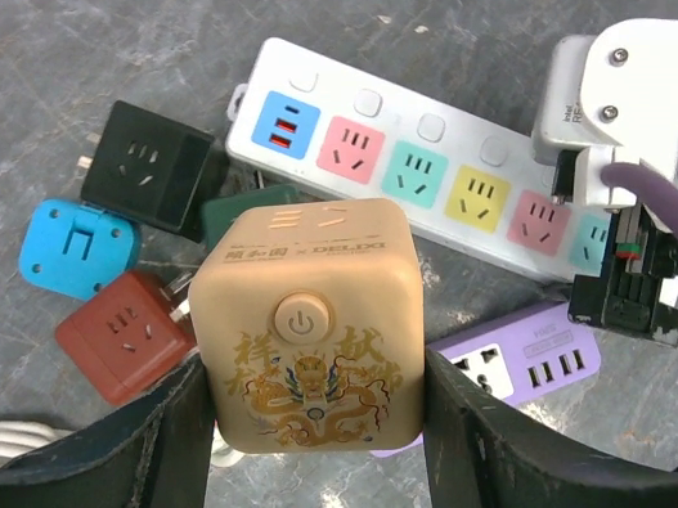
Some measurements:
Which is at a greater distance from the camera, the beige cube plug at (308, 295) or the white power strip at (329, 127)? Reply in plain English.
Of the beige cube plug at (308, 295) and the white power strip at (329, 127), the one with the larger depth is the white power strip.
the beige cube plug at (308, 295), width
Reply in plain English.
To fit around the beige cube plug at (308, 295), the fingers should spread 54 mm.
